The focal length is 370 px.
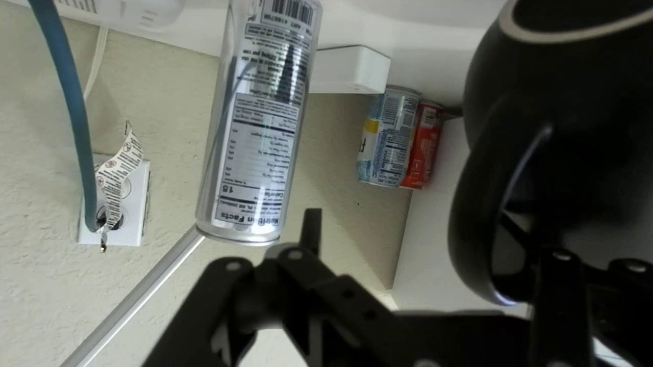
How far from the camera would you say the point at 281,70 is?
0.211 meters

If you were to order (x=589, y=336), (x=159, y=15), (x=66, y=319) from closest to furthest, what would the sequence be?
(x=589, y=336) < (x=159, y=15) < (x=66, y=319)

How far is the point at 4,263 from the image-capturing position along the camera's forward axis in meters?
0.436

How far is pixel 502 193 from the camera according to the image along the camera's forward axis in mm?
109

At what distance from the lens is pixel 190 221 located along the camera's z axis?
50.4cm

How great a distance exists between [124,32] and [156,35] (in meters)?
0.052

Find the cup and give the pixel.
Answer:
(577,86)

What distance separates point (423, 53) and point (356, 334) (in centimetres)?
26.9

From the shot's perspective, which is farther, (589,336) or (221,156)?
(221,156)

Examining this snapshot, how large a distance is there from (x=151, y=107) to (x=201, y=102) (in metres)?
0.059

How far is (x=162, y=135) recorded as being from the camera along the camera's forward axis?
1.555ft

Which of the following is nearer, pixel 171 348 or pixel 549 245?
pixel 171 348

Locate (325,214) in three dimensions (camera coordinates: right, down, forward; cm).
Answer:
(-0.6, 4.4, 56.3)

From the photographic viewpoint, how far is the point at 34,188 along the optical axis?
0.435m

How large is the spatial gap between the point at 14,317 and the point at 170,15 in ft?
1.380

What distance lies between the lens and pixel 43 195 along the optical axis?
439 millimetres

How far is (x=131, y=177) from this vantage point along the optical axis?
46.2cm

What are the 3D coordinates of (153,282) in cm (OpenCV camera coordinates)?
(-14.7, 8.2, 31.3)
